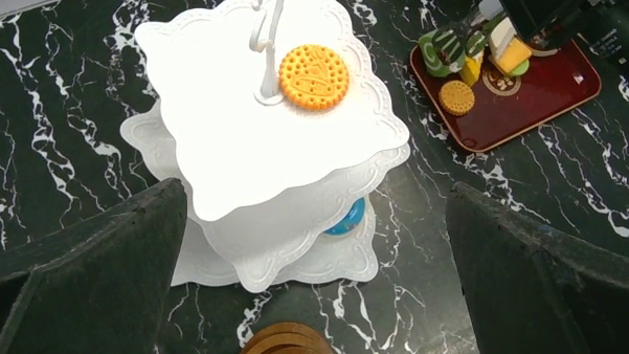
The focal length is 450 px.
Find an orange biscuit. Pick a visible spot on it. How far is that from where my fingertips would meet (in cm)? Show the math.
Where the fingertips would meet: pixel (314, 186), depth ~ 14.9 cm
Orange biscuit: pixel (312, 65), depth ~ 31.0 cm
Forward = object depth - fingertip depth = 31.0 - 14.9 = 16.1 cm
Right of the fingertips ~ -0.4 cm
Down from the fingertips ~ -6.3 cm
Distance = sqrt(forward**2 + right**2 + down**2) = sqrt(16.1**2 + (-0.4)**2 + (-6.3)**2) = 17.3 cm
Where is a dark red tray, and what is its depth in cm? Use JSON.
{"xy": [559, 81], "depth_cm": 63.3}
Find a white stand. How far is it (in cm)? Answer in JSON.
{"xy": [275, 164], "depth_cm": 28.7}
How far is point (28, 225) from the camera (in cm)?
50.8
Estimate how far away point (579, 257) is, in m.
0.082
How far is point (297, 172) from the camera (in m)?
0.286
